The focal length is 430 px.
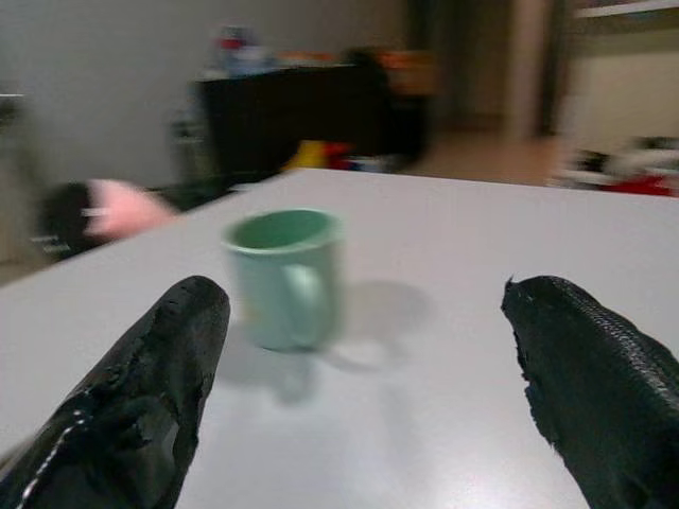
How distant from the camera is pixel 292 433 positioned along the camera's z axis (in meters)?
0.250

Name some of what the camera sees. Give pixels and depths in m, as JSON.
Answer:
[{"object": "mug", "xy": [284, 276], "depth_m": 0.271}]

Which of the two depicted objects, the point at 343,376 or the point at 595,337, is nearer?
the point at 595,337

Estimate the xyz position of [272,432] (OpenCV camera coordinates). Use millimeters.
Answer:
(-39, 106, 252)

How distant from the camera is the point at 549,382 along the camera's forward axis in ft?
0.276

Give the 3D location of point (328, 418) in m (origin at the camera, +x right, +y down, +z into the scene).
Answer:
(-0.006, 0.100, 0.257)

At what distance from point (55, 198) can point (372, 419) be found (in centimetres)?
82.3

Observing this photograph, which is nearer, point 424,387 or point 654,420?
point 654,420

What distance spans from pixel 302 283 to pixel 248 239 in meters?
0.074

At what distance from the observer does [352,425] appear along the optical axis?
251mm

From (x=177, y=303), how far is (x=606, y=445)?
7.6 centimetres

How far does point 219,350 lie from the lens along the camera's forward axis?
95 mm

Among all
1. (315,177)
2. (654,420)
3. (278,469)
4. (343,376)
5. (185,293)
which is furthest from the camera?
(315,177)

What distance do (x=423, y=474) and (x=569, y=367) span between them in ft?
0.559

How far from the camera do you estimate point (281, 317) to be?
285 mm

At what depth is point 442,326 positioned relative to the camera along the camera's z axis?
32.8 centimetres

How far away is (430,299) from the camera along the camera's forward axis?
0.362m

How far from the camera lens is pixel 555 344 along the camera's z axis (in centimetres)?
8.1
